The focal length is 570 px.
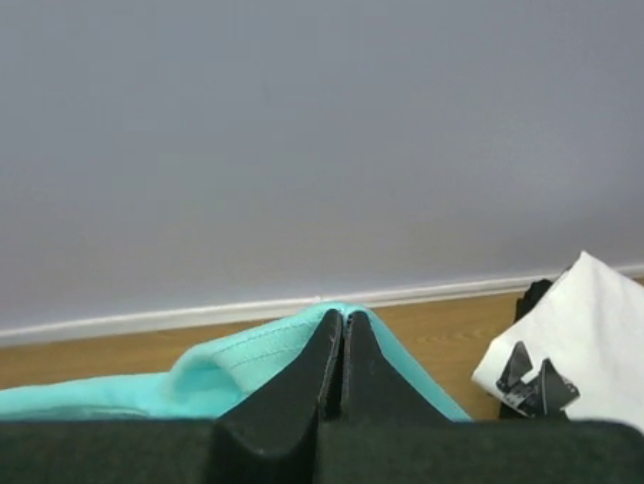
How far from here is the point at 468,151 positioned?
0.623 m

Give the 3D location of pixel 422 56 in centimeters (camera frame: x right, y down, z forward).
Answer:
(9.9, -18.2, 54.8)

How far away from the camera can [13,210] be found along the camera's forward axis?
2.424 feet

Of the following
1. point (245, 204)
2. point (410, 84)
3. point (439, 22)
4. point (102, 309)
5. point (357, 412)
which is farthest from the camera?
point (102, 309)

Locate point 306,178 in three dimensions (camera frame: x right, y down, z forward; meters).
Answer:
(-0.018, -0.074, 0.668)

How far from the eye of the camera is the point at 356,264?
766mm

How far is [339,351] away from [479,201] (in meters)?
0.594

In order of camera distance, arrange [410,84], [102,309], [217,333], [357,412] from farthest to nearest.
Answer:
[102,309] > [217,333] > [410,84] > [357,412]

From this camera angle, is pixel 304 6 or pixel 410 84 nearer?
pixel 304 6

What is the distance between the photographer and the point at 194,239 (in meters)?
0.754

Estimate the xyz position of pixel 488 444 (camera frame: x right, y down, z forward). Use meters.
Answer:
(0.010, 0.012, 0.032)

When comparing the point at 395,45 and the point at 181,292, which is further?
the point at 181,292

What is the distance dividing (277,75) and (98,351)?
50.8cm

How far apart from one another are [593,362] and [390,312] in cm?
29.1

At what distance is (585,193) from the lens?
65.0cm

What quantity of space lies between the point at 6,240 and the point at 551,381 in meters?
0.705

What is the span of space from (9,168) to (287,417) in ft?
2.351

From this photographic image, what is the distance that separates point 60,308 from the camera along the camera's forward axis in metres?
0.881

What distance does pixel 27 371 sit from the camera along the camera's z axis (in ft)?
2.794

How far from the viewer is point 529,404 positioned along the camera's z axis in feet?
1.745

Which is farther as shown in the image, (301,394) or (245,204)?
(245,204)

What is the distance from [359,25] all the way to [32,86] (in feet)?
1.137

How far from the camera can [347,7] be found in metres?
0.520
